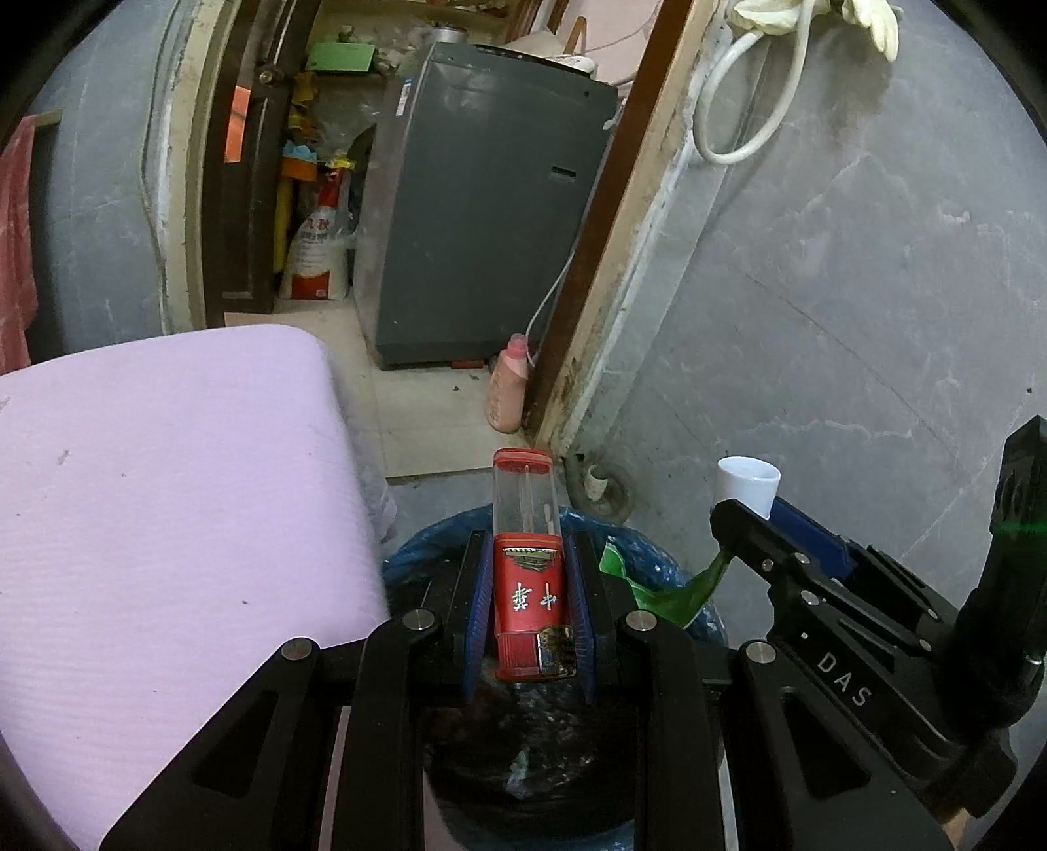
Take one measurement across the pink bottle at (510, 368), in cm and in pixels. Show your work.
True size ≈ 23.3 cm
Edges: (500, 431), (516, 334)
Size in pixels = sqrt((516 - 500)^2 + (431 - 334)^2) = 98 px
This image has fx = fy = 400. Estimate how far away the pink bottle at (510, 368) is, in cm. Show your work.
Distance = focal length * true size / size in pixels = 400 * 23.3 / 98 = 95.1 cm
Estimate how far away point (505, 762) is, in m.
0.302
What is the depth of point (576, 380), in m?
0.791
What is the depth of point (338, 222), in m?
1.097
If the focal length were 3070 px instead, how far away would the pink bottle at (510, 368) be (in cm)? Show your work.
Distance = focal length * true size / size in pixels = 3070 * 23.3 / 98 = 729.9 cm
